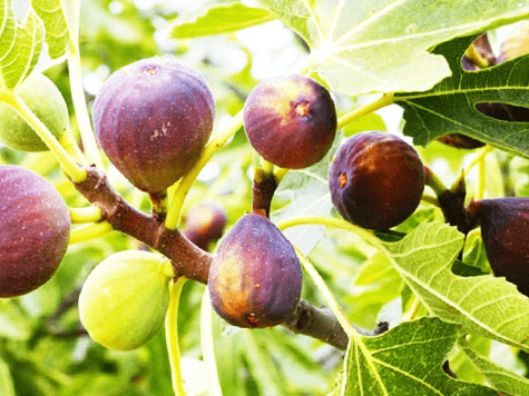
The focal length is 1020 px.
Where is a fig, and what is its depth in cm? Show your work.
Location: (154, 120)
Edge pixels: (140, 189), (166, 59)
Span in the image = √((166 − 140)² + (189 − 59)²) = 133 px
True span ≈ 5.0 cm
Distance from the camera = focal length × true span ÷ span in the image = 1020 × 5.0 ÷ 133 = 38.3 cm
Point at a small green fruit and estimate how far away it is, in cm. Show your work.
Location: (126, 299)
Edge pixels: (99, 343), (155, 254)
Span in the image = √((155 − 99)² + (343 − 254)²) = 105 px
True span ≈ 4.3 cm
Distance from the camera = focal length × true span ÷ span in the image = 1020 × 4.3 ÷ 105 = 41.8 cm
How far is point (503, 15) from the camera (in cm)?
35.0
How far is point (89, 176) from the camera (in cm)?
40.7
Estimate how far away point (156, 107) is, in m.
0.38
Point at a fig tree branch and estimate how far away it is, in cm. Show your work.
Location: (195, 256)
Edge pixels: (75, 185), (346, 343)
Span in the image = √((346 − 75)² + (343 − 185)²) = 314 px
True span ≈ 12.8 cm
Distance from the camera = focal length × true span ÷ span in the image = 1020 × 12.8 ÷ 314 = 41.6 cm
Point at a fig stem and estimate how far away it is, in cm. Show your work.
Location: (197, 168)
Edge pixels: (165, 226), (241, 110)
Span in the image = √((241 − 165)² + (226 − 110)²) = 139 px
True span ≈ 5.4 cm
Distance from the camera = focal length × true span ÷ span in the image = 1020 × 5.4 ÷ 139 = 39.6 cm
